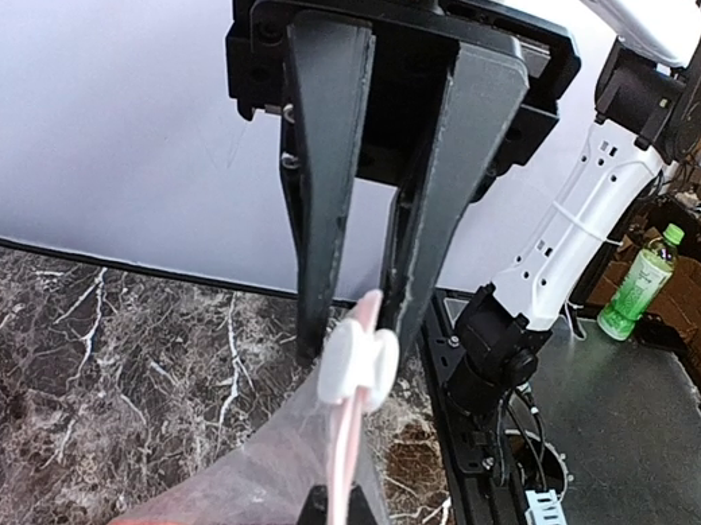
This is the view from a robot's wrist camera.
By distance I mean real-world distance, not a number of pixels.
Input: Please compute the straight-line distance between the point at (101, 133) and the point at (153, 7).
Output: approximately 175 millimeters
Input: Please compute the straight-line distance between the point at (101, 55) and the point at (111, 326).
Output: approximately 320 millimeters
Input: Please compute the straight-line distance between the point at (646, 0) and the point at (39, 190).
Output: approximately 709 millimeters
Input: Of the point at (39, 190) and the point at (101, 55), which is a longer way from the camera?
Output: the point at (39, 190)
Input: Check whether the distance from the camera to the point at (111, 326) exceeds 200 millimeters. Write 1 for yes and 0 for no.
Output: 1
